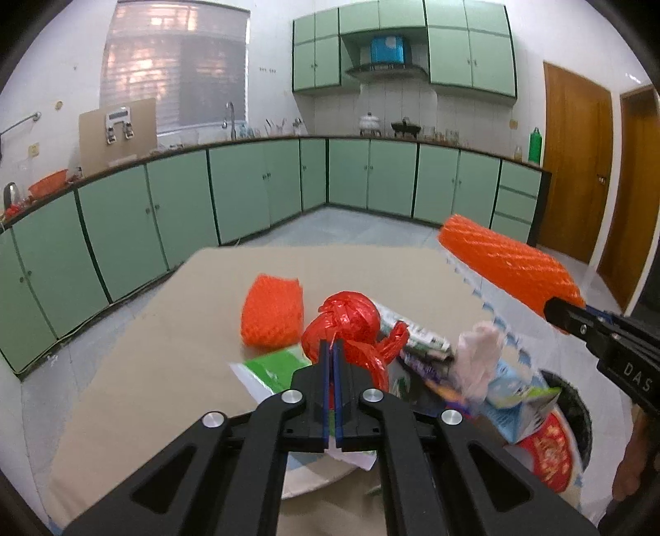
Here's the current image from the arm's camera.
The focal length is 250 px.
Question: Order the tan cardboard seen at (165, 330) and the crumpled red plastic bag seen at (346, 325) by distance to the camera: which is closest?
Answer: the crumpled red plastic bag

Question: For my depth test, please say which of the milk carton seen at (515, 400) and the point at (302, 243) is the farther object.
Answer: the point at (302, 243)

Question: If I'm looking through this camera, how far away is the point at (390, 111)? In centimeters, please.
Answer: 221.8 centimeters

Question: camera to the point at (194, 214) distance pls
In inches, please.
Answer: 55.2 inches

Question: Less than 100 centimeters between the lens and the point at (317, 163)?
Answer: no

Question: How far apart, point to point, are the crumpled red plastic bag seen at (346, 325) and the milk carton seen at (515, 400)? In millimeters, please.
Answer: 151 millimeters

